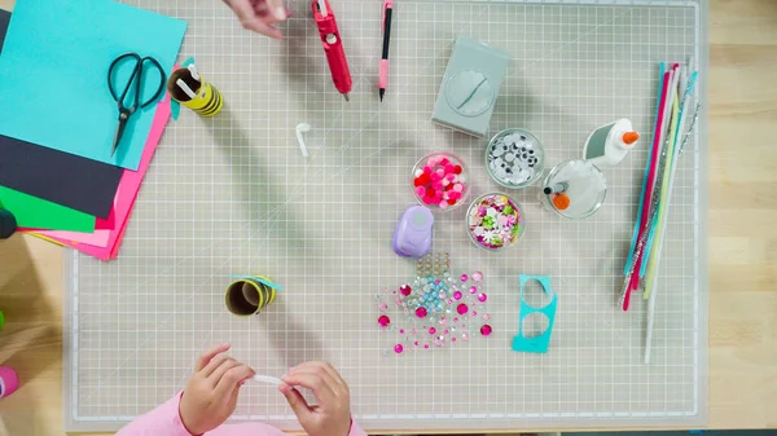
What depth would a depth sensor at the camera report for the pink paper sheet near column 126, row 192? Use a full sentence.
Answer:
The image puts the pink paper sheet near column 126, row 192 at a depth of 38.7 inches.
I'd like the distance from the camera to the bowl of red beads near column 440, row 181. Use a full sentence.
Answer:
The bowl of red beads near column 440, row 181 has a depth from the camera of 38.3 inches.
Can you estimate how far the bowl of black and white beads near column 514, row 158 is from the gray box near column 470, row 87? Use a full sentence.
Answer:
The Euclidean distance from the gray box near column 470, row 87 to the bowl of black and white beads near column 514, row 158 measures 4.6 inches.
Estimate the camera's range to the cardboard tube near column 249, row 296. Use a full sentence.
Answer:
The cardboard tube near column 249, row 296 sits 37.0 inches from the camera.
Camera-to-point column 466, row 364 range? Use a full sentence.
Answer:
From the viewpoint of this photo, point column 466, row 364 is 39.7 inches away.
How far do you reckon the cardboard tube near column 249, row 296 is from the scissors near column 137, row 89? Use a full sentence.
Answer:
Between the cardboard tube near column 249, row 296 and the scissors near column 137, row 89, the distance is 12.7 inches.
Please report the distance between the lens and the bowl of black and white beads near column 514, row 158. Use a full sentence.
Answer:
The bowl of black and white beads near column 514, row 158 has a depth from the camera of 39.1 inches.
